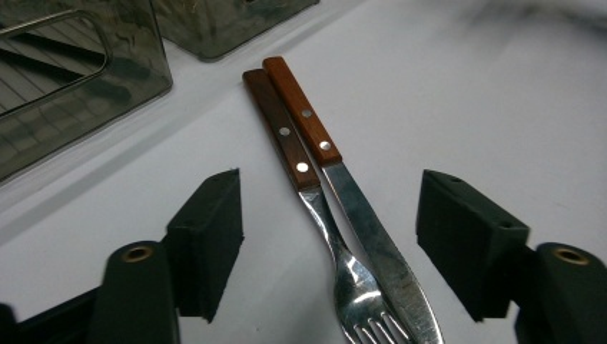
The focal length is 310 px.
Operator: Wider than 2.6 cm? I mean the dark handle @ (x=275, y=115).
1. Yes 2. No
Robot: 2
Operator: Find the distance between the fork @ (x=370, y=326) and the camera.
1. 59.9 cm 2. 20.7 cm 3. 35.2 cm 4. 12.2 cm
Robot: 4
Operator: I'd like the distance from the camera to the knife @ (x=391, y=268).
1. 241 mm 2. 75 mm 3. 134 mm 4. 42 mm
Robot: 3
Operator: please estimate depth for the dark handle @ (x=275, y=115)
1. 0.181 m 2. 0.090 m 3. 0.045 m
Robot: 1
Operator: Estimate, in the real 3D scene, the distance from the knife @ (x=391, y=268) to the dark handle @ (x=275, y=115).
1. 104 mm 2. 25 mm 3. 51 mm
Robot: 1
